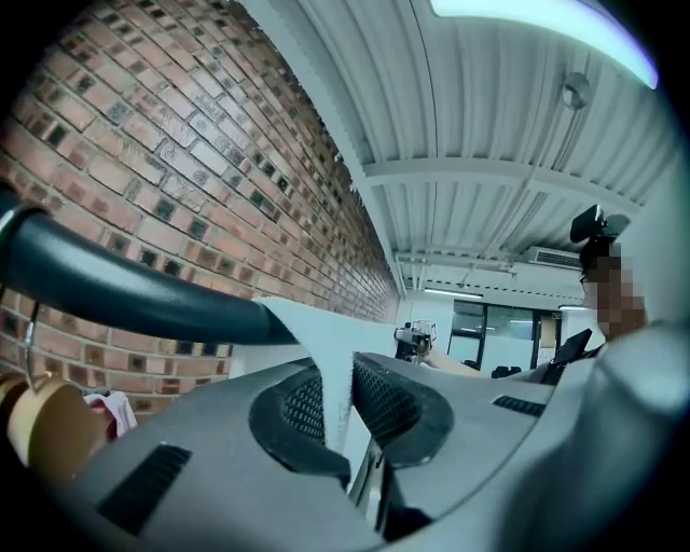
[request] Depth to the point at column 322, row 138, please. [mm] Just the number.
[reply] 711
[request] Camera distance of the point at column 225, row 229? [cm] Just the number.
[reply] 40.2
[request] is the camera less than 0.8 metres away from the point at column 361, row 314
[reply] no
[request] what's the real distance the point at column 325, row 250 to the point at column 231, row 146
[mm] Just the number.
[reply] 618
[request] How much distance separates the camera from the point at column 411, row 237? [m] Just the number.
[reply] 2.337
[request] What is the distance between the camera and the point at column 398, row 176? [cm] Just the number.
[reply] 121.8
